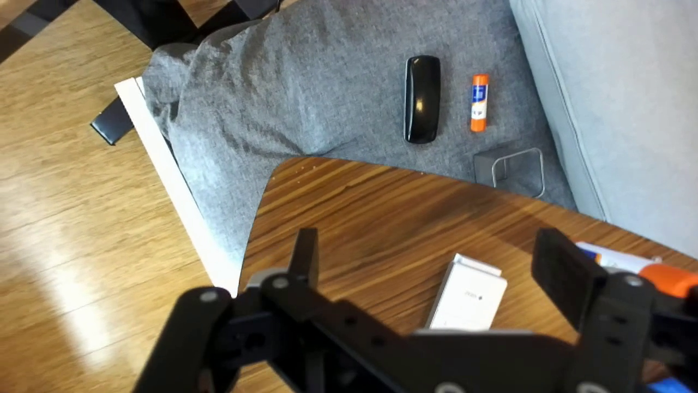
Question: Across, is the black case bigger than 11 cm? Yes or no?
Answer: no

Question: Identify whichever of the black case and the remote control lies farther from the camera.
Answer: black case

Question: What distance is there between the black case near (422, 98) and the remote control near (471, 297)? Give it in centimeters. Number only.
Answer: 51

Question: What's the real length of the black case, longest dimension? Give it in centimeters. Number only.
Answer: 16

